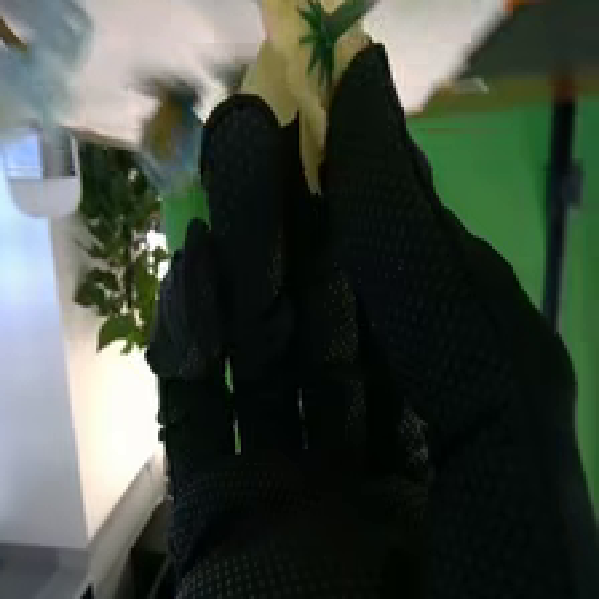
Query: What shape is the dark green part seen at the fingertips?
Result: It is spiky, with thin points spreading out like a star.
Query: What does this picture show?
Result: A black, textured robotic hand holds something pale yellow with a spiky green part at its fingertips, with a leafy plant, a bright green backdrop and white surfaces blurred behind it.
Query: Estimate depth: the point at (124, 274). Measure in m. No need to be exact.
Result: Approximately 2.7 meters
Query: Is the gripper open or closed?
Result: Closed
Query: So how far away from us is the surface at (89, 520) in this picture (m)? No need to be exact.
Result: Approximately 2.7 meters
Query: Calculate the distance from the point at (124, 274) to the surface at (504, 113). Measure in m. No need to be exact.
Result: Approximately 3.0 meters
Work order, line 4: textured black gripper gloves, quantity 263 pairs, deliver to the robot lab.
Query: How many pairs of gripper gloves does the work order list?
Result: The work order lists 263 pairs.
